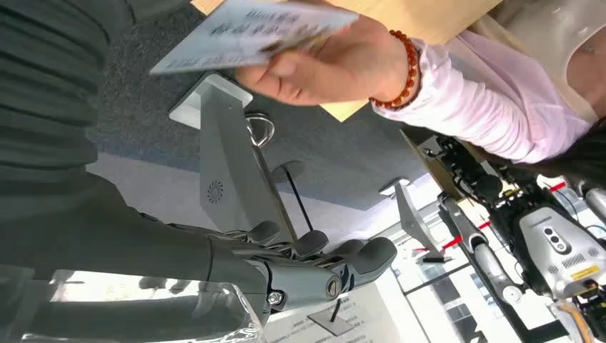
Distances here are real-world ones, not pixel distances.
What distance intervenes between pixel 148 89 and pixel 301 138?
3.377ft

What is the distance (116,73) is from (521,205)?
1.964m

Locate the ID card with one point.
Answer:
(246, 33)

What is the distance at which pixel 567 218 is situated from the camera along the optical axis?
4.614ft

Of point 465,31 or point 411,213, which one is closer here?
point 465,31

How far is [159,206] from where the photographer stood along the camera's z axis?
210.4 centimetres

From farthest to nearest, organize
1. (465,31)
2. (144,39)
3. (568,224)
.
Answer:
(568,224)
(144,39)
(465,31)

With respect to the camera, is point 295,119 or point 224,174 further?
point 295,119

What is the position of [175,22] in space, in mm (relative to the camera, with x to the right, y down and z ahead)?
(-454, -544, 1089)

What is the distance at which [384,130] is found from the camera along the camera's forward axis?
8.054 ft

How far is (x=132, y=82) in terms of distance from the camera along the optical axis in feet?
4.011

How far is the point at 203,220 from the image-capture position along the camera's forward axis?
2528 mm

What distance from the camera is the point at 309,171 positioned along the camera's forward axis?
256.4cm

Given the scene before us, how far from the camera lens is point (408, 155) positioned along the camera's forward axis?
10.087ft

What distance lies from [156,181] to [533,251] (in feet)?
6.705

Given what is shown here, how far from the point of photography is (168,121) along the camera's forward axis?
1.479 meters

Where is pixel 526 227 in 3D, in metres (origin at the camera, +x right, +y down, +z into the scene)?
(1.075, 0.253, 1.465)

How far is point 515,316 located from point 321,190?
3.628m
